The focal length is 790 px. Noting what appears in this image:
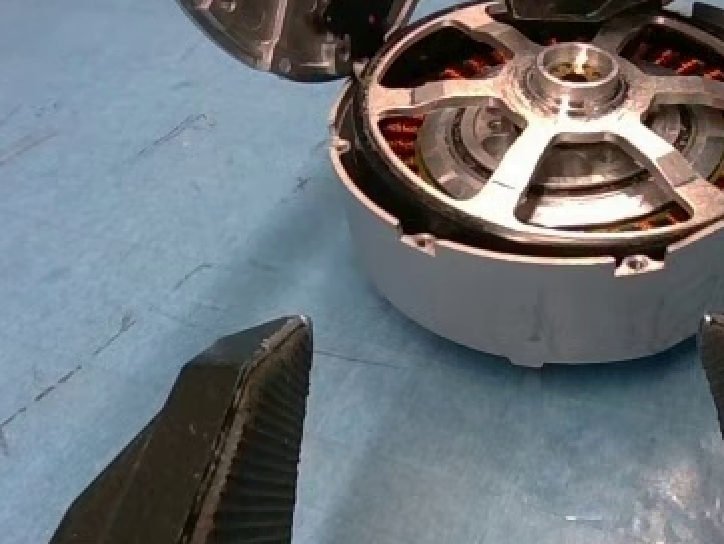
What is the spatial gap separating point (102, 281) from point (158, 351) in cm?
3.0

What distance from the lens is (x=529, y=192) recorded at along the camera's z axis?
0.447ft

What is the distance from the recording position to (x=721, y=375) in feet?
0.321

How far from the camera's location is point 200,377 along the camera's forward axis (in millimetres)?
83

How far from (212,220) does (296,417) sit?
99 mm

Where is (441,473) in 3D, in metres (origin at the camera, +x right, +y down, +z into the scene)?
(0.014, 0.034, 0.131)

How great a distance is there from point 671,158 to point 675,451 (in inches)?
1.97

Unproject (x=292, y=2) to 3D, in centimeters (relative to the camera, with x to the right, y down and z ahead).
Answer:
(-1.3, -5.0, 14.7)

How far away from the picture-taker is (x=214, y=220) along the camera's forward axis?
19.5cm

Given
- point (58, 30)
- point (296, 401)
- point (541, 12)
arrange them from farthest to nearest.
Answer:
point (58, 30) → point (541, 12) → point (296, 401)

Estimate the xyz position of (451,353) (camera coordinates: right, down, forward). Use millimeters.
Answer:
(17, 16, 150)

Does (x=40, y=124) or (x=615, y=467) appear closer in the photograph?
(x=615, y=467)

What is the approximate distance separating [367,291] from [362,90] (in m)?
0.042

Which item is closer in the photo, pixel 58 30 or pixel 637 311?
pixel 637 311

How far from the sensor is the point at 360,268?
0.568 ft

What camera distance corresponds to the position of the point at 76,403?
158mm

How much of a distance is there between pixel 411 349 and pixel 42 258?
97 mm

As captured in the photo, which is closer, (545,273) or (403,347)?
(545,273)

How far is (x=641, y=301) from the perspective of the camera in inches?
4.77

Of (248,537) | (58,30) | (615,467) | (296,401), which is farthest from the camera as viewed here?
(58,30)

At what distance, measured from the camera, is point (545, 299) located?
0.404 feet

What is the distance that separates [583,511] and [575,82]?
79mm

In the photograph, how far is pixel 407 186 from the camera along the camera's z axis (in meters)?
0.137
